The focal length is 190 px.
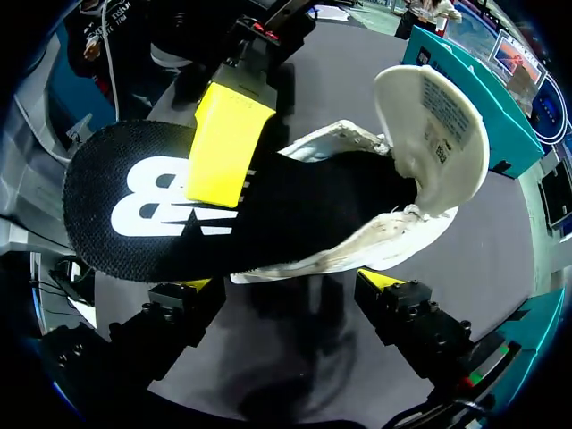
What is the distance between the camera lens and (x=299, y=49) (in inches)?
14.41

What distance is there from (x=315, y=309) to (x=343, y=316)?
32 millimetres

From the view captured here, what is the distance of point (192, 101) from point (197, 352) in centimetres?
41.2

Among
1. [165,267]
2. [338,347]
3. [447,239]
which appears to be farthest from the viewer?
[447,239]

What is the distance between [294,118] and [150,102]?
115.8 cm

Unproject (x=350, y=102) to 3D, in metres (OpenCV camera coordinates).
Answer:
(0.103, -0.174, 0.275)

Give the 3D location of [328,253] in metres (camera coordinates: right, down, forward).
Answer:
(0.021, 0.026, 0.100)

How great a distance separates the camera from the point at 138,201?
4.8cm

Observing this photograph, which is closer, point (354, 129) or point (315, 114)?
point (354, 129)

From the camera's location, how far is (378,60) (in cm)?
35.2

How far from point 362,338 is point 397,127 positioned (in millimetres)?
199

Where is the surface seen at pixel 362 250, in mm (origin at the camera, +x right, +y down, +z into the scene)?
(43, 27, 105)

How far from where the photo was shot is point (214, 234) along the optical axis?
0.217 ft

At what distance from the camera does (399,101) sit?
7.6cm

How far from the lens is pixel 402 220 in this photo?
0.095 meters

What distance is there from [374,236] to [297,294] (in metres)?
0.116

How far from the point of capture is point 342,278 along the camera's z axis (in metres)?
0.181

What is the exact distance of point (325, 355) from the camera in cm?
15.0

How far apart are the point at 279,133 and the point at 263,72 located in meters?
0.194

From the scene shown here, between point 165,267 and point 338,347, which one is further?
point 338,347

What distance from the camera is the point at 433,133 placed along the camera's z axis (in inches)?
3.00

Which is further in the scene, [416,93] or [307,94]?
[307,94]

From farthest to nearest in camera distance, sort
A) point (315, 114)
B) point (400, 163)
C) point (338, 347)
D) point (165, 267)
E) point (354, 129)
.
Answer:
point (315, 114)
point (338, 347)
point (400, 163)
point (354, 129)
point (165, 267)
